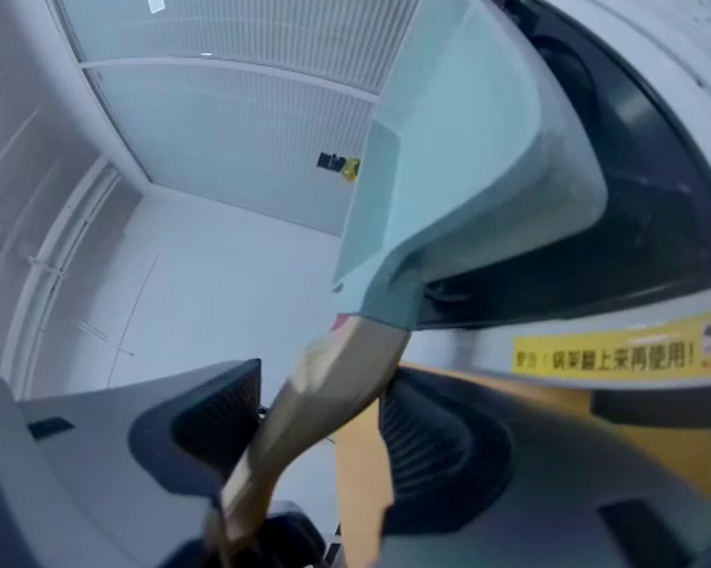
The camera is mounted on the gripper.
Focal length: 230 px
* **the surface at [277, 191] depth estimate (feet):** 4
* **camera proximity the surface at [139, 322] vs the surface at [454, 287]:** surface at [454, 287]
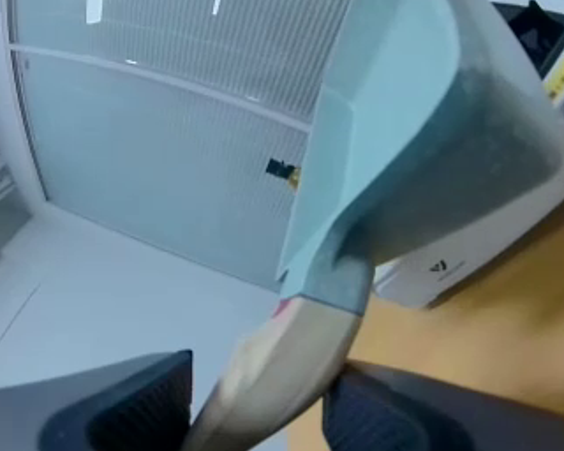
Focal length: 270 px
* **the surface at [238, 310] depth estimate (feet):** 5
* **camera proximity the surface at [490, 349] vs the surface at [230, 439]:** surface at [230, 439]
